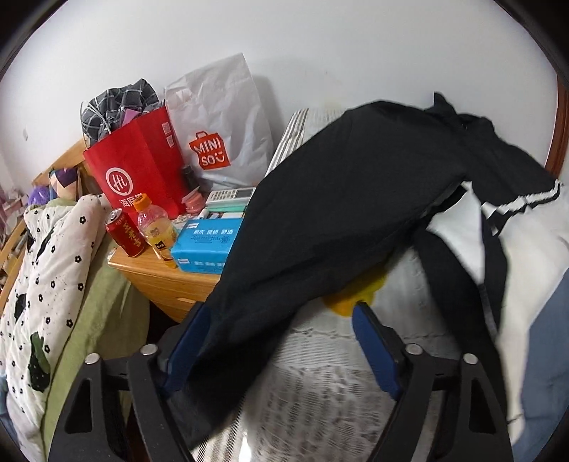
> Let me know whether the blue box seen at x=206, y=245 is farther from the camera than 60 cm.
No
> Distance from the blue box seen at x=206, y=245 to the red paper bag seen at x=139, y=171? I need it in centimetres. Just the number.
25.8
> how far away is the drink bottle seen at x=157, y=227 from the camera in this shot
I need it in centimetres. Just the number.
33.3
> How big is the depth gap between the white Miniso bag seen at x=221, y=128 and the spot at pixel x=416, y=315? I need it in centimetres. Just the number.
28.3
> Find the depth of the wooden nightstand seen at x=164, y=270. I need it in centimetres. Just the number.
39.6
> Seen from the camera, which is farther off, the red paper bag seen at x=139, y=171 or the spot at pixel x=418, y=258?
red paper bag seen at x=139, y=171
